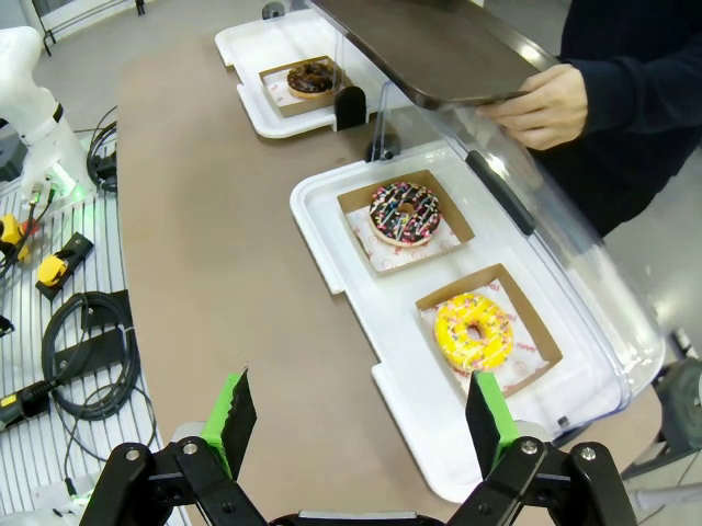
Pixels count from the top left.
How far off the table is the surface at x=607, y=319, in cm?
18.1cm.
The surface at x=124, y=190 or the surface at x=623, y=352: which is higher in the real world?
The surface at x=623, y=352.
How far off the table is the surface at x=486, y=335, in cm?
3.7cm.
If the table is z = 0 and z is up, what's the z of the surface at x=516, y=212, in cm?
20.1cm.
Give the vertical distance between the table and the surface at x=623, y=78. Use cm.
27.2cm.
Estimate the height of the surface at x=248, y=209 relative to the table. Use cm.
0.0cm.
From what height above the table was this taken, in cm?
44.1cm.
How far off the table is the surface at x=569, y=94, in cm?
25.1cm.
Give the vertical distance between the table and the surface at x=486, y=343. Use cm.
4.1cm.
